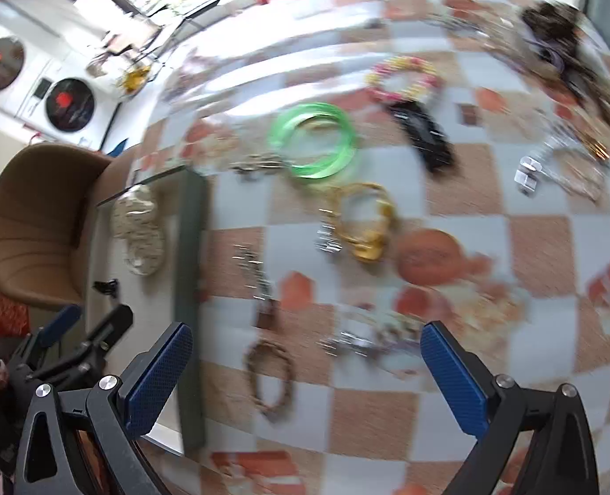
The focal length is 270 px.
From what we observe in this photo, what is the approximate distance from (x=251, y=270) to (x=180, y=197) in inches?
3.87

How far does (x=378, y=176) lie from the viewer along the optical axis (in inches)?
8.09

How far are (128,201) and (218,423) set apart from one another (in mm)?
249

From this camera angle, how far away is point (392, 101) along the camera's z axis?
21.1 cm

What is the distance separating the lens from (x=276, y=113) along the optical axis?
260mm

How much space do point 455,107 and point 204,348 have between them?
32.0cm

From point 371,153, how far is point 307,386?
0.20 m

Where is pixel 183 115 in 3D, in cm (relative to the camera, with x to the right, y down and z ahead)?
(-17.3, -18.9, 32.6)

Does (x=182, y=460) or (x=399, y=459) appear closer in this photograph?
(x=399, y=459)

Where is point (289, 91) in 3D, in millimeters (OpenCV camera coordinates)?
(-17, -171, 261)

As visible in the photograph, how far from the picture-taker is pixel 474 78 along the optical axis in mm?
187

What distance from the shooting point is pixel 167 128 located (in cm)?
33.5

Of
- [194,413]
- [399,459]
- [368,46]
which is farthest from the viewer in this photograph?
[368,46]

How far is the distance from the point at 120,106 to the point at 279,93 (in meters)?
2.47

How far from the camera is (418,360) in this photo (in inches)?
6.52

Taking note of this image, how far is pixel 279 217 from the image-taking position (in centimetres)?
23.1

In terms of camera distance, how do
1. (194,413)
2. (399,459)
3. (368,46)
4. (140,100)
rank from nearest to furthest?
(399,459)
(194,413)
(368,46)
(140,100)

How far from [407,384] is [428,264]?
0.09 metres

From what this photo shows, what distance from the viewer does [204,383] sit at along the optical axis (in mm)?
225

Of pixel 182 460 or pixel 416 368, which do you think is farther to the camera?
pixel 182 460

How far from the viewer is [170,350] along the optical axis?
0.09m

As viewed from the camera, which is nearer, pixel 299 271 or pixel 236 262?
pixel 299 271

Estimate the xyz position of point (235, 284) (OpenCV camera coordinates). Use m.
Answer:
(-0.062, 0.033, 0.234)
